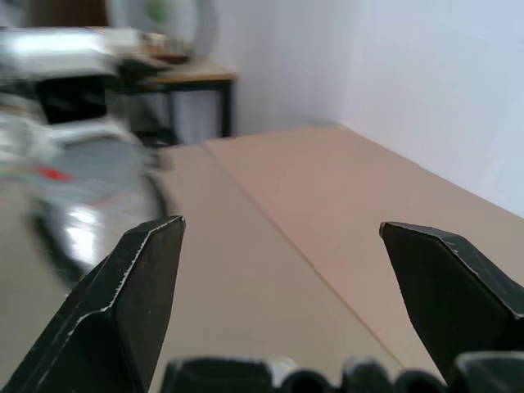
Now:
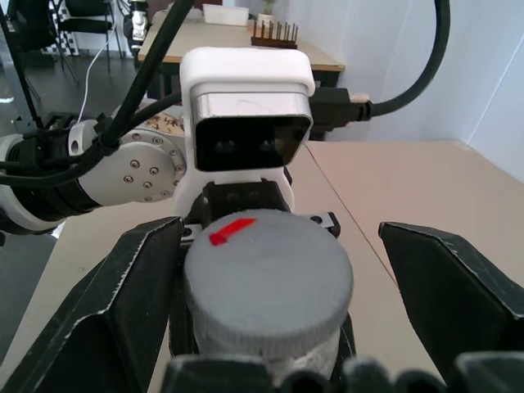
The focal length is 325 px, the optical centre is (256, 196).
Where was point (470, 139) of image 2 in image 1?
[344, 119]
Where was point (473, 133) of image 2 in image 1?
[347, 114]
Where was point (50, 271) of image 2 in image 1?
out of view
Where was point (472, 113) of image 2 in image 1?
[343, 98]
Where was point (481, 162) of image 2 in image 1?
[358, 137]
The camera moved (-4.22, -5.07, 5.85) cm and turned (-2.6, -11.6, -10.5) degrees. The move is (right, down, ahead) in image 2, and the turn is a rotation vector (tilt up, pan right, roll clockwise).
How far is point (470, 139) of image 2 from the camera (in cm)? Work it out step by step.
Same point in image 1: (344, 119)
Lens distortion: small
With the camera's turn undone = (344, 119) rotated by (2.6, 11.6, 10.5) degrees = (437, 121)
Shift in x = 437 - 470 = -33 px
Pixels from centre = 437 - 256 = 181 px
Depth = (focal length * move right - pixels from centre * move ahead) / shift = (325 * (-4.22) - 181 * 5.85) / (-33) = (-1371.5 - 1058.85) / (-33) = -2430.35 / (-33) = 73.6 cm
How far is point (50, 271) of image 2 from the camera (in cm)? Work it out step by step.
Same point in image 1: out of view, so can't triangulate
Depth by eye ≈ 34.5 cm
